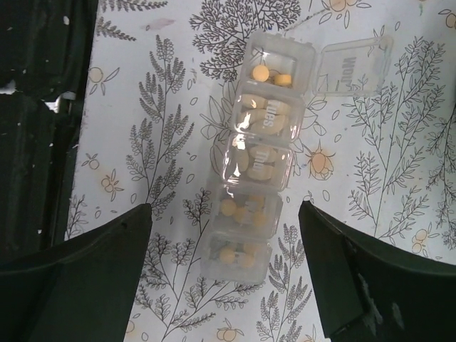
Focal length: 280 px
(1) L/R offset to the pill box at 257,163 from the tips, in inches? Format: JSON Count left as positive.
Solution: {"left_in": -0.7}
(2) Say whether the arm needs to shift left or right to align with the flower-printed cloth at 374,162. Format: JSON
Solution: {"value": "right"}
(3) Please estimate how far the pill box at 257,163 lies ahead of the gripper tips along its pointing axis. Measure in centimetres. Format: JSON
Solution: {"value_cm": 2.9}
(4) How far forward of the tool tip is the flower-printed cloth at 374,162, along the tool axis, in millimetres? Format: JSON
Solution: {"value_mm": 50}
